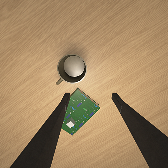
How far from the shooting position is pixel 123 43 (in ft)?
1.05

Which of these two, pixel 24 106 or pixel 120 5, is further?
pixel 24 106

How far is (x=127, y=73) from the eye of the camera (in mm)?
354

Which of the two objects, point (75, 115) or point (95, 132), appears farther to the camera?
point (95, 132)

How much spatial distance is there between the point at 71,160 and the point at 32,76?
1.566 feet

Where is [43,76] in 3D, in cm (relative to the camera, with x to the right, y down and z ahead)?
(-15.5, -3.0, 34.1)

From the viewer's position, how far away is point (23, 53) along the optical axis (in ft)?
1.03

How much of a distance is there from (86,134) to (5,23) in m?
0.54

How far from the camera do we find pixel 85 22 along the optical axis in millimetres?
298

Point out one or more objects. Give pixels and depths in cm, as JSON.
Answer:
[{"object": "book", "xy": [79, 110], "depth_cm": 36.2}, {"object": "block", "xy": [70, 122], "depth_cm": 34.8}, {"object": "mug", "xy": [71, 69], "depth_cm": 33.4}]

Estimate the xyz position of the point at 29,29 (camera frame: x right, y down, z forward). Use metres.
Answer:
(-0.181, -0.183, 0.295)

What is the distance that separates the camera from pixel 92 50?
0.32 meters

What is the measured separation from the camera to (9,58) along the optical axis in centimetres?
31.8

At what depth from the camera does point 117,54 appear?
331mm

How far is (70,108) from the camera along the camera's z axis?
0.36m

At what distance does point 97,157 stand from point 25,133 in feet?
1.26

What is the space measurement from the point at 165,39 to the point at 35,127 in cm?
64.1

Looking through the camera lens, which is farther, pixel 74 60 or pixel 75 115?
pixel 75 115
